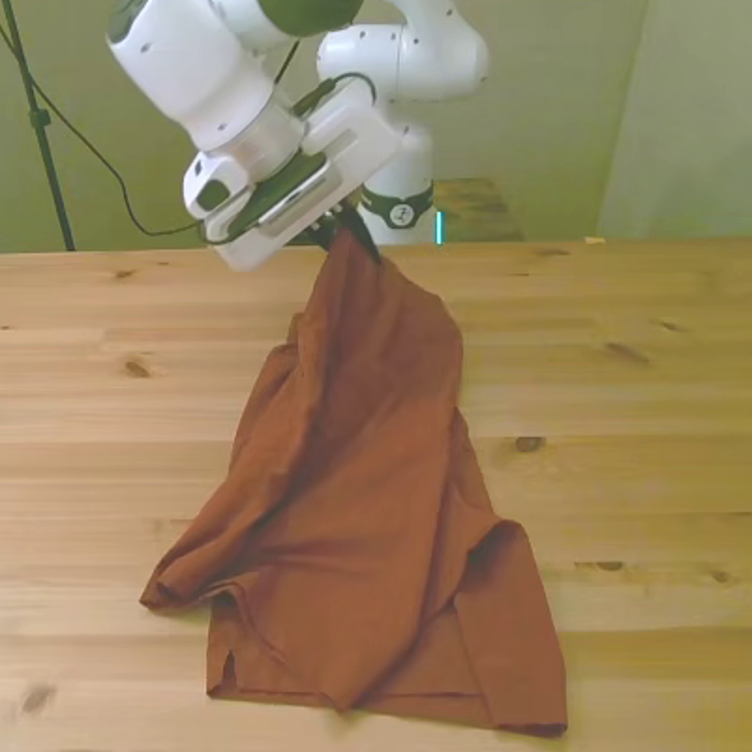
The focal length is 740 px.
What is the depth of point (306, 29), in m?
0.587
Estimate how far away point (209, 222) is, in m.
0.678
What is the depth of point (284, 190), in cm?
68.3
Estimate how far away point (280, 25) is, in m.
0.592
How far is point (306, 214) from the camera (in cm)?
69.8
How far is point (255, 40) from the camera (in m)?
0.622
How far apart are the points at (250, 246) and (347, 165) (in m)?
0.119
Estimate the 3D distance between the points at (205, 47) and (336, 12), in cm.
10.5
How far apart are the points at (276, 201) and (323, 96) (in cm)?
10.3
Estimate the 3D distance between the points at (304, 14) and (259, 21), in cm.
4.6
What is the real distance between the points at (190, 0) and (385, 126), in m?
0.199
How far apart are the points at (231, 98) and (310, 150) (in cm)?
9.4
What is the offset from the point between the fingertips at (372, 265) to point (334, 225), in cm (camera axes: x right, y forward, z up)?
-4.1, -3.6, 3.7
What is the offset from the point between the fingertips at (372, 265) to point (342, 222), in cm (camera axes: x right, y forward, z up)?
-3.4, -4.8, 3.9
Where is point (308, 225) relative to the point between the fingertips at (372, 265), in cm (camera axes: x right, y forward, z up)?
-6.7, -5.2, 3.5
